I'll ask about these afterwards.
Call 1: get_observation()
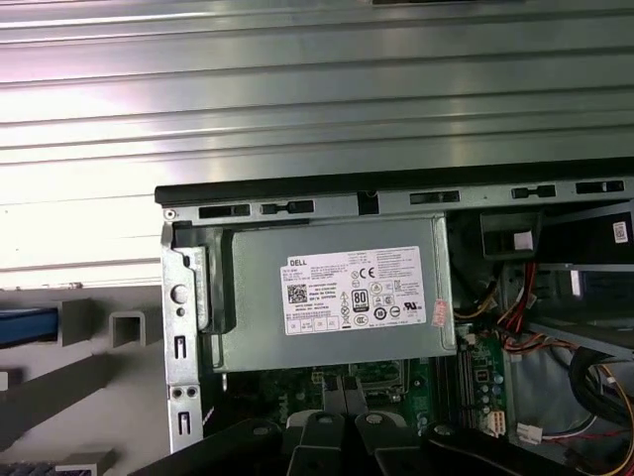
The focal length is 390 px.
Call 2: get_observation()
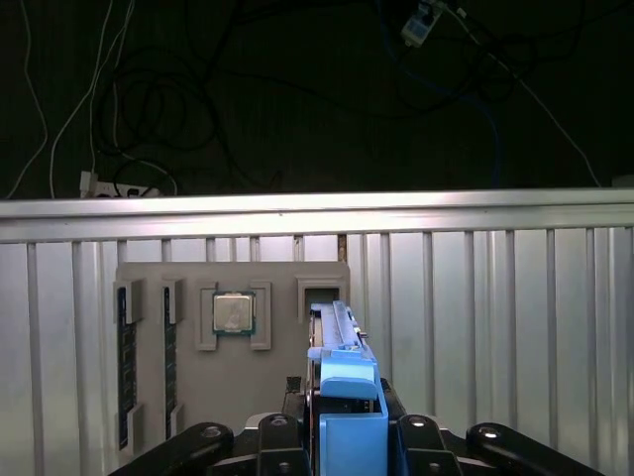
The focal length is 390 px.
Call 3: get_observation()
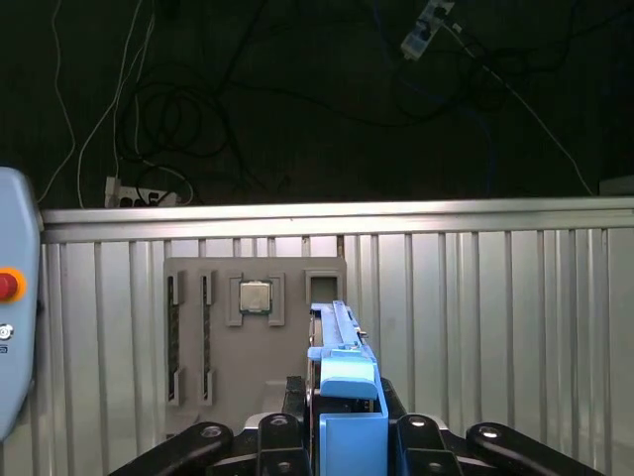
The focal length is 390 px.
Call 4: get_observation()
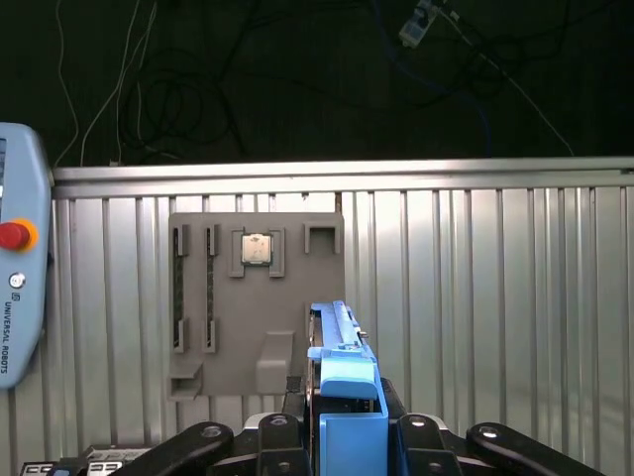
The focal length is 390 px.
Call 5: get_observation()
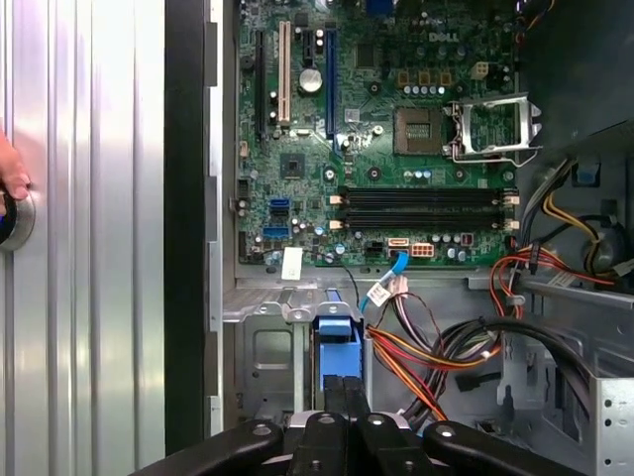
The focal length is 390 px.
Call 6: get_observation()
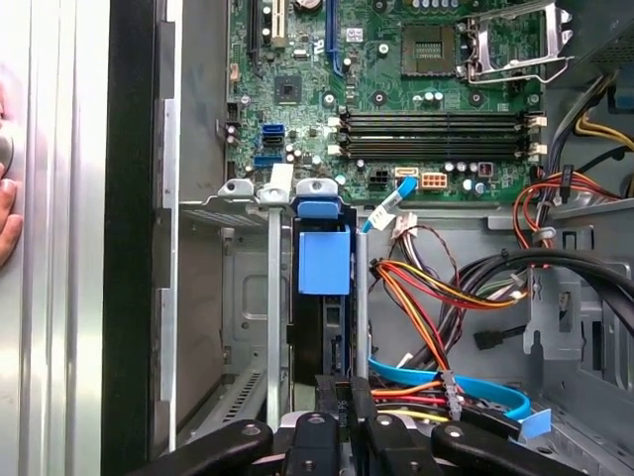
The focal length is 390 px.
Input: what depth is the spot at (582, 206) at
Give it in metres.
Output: Approximately 0.249 m.
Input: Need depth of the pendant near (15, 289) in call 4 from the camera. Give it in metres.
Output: Approximately 0.427 m.
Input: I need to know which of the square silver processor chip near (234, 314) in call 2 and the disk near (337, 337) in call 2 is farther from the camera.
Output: The square silver processor chip.
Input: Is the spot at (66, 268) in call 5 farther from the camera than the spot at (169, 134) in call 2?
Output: No.
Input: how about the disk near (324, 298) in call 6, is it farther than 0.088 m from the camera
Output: Yes.
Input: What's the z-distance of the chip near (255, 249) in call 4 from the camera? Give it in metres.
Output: Approximately 0.450 m.
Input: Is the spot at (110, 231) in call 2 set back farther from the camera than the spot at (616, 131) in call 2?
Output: No.
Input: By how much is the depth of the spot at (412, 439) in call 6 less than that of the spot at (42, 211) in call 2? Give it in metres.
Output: 0.247 m.
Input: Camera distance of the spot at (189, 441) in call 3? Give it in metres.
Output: Approximately 0.096 m.
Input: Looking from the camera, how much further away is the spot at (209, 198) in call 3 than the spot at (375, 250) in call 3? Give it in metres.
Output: Approximately 0.814 m.
